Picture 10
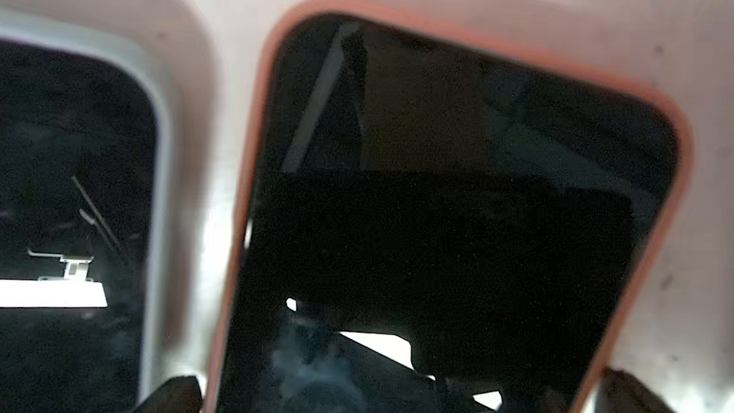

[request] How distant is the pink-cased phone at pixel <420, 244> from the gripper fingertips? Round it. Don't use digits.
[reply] four centimetres
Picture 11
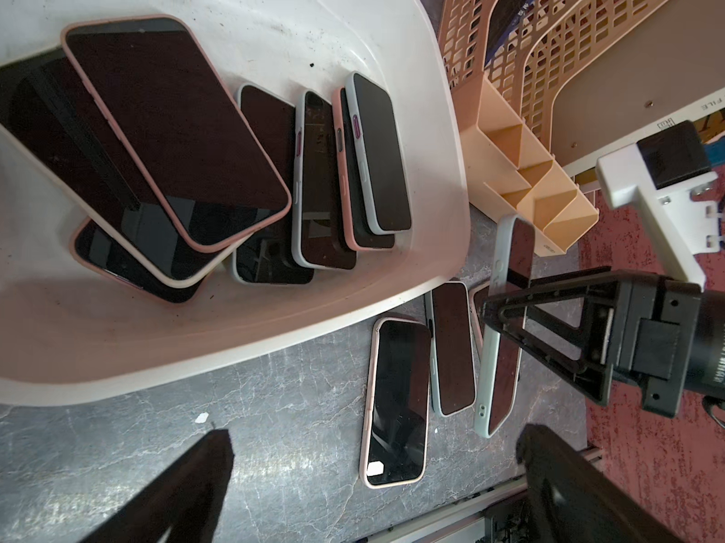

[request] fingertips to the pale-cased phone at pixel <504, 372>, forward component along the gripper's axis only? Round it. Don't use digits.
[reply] eleven centimetres
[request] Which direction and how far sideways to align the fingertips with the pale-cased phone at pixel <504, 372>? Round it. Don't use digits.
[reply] nine centimetres to the right
